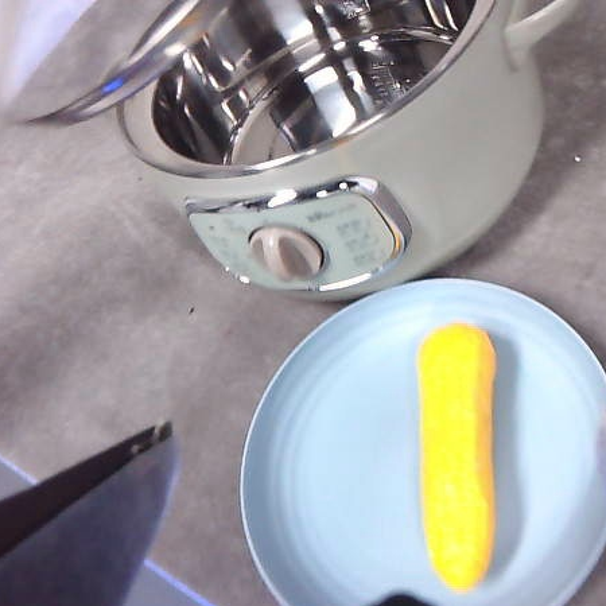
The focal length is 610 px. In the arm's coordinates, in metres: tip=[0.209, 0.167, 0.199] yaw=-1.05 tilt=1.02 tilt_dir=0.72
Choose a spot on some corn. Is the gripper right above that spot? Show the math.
Corn: pixel (457, 356)
Going straight down, the gripper lands at: (508, 603)
Gap right in the picture ≈ -0.010 m
Gap up in the picture ≈ 0.109 m
Picture right, in the arm's axes = (cos(yaw), sin(yaw)) = (cos(-1.05), sin(-1.05)) = (0.498, -0.867)
Picture up, in the arm's axes = (-sin(yaw), cos(yaw)) = (0.867, 0.498)
Move = gap right * picture right + gap up * picture up = -0.010 * (0.498, -0.867) + 0.109 * (0.867, 0.498) = (0.090, 0.063) m
Target = tip + move = (0.209, 0.167) + (0.090, 0.063) = (0.299, 0.230) m
Distance to move = sqrt(0.090^2 + 0.063^2) = 0.110 m
Lined up (within 0.02 m)? 0.110 >= 0.02, so no
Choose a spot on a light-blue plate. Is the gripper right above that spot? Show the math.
Light-blue plate: pixel (331, 454)
Going straight down, the gripper lands at: (508, 603)
Gap right in the picture ≈ -0.093 m
Gap up in the picture ≈ 0.083 m
Picture right, in the arm's axes = (cos(yaw), sin(yaw)) = (cos(-1.05), sin(-1.05)) = (0.498, -0.867)
Picture up, in the arm's axes = (-sin(yaw), cos(yaw)) = (0.867, 0.498)
Move = gap right * picture right + gap up * picture up = -0.093 * (0.498, -0.867) + 0.083 * (0.867, 0.498) = (0.026, 0.122) m
Target = tip + move = (0.209, 0.167) + (0.026, 0.122) = (0.235, 0.289) m
Distance to move = sqrt(0.026^2 + 0.122^2) = 0.125 m
Lined up (within 0.02 m)? 0.125 >= 0.02, so no
